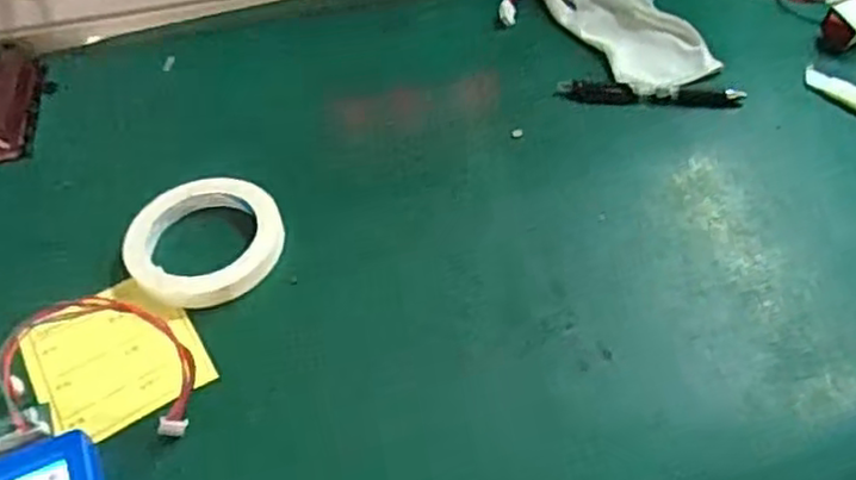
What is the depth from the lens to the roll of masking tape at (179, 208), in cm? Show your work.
Opposite edges: (122, 241), (285, 240)
Real size across the line of sight ≈ 11.4 cm
Size in the image = √((285 − 122)² + (241 − 240)²) = 163 px
Focal length ≈ 800 px
Depth = focal length × real size / size in the image = 800 × 11.4 / 163 = 56.0 cm
